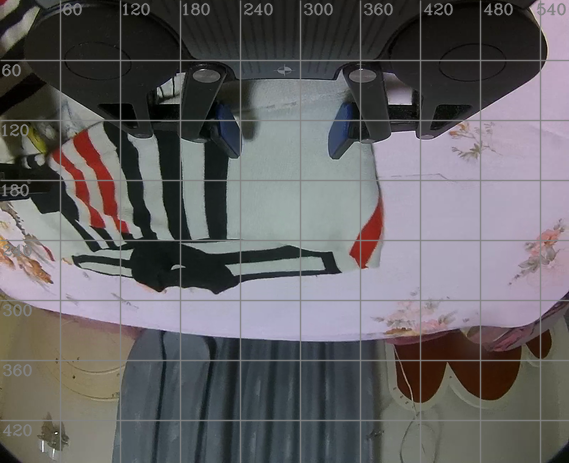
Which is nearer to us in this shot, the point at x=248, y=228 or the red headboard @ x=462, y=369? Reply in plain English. From the camera's viewpoint, the closer of the point at x=248, y=228 and the red headboard @ x=462, y=369 is the point at x=248, y=228.
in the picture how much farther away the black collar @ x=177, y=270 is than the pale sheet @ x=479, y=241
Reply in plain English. Depth-wise, the black collar @ x=177, y=270 exceeds the pale sheet @ x=479, y=241 by 0.073 meters.
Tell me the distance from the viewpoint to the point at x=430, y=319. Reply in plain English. The depth of the point at x=430, y=319 is 0.399 meters.
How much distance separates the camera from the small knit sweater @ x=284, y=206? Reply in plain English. From where the picture was taken, the small knit sweater @ x=284, y=206 is about 0.223 meters away.
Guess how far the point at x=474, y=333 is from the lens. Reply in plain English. Relative to the camera, the point at x=474, y=333 sits at a depth of 1.040 meters.
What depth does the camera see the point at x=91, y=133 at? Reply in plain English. The depth at the point at x=91, y=133 is 0.164 meters.
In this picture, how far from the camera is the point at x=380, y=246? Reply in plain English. The depth at the point at x=380, y=246 is 0.245 meters.
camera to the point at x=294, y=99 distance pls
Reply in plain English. The camera is separated from the point at x=294, y=99 by 0.155 meters.
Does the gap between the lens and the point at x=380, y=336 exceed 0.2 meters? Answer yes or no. yes
